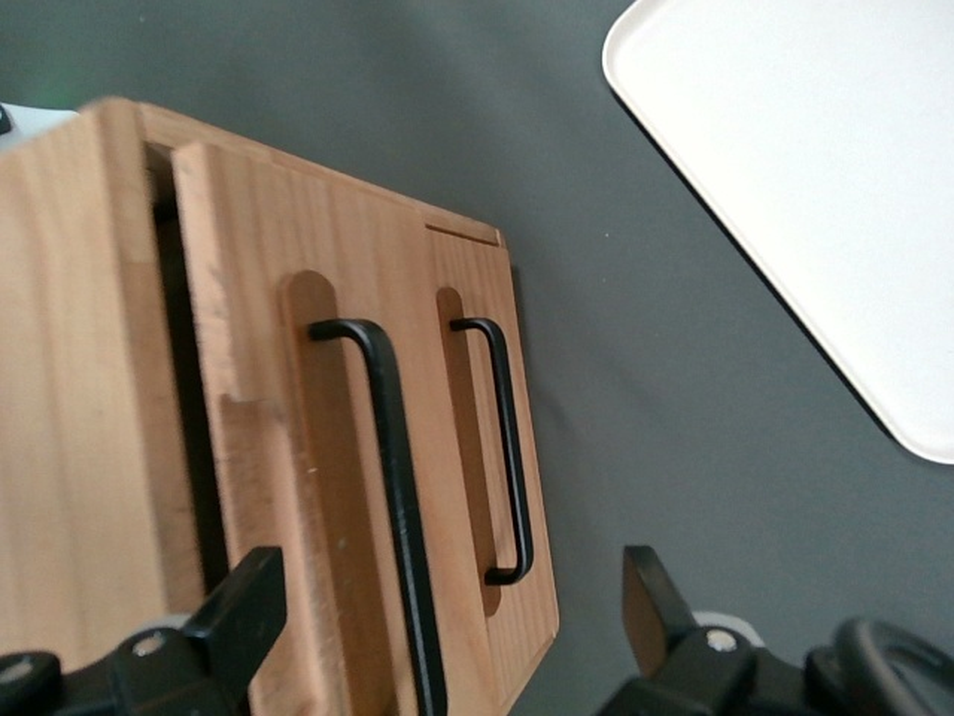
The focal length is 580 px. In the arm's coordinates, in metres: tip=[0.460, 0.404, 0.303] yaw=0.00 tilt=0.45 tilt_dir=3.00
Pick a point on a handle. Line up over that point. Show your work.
Handle: pixel (365, 334)
Going straight down, the gripper lands at: (651, 399)
Offset right in the picture: about -0.054 m
Offset up in the picture: about 0.059 m
Picture right, in the arm's axes = (cos(yaw), sin(yaw)) = (cos(0.00), sin(0.00)) = (1.000, 0.000)
Picture up, in the arm's axes = (-sin(yaw), cos(yaw)) = (0.000, 1.000)
Move = offset right * picture right + offset up * picture up = -0.054 * (1.000, 0.000) + 0.059 * (0.000, 1.000) = (-0.054, 0.059) m
New position = tip + move = (0.460, 0.404) + (-0.054, 0.059) = (0.406, 0.463) m
Distance to move = sqrt((-0.054)^2 + 0.059^2) = 0.080 m
Lined up before the move (within 0.02 m)? 0.080 >= 0.02, so no
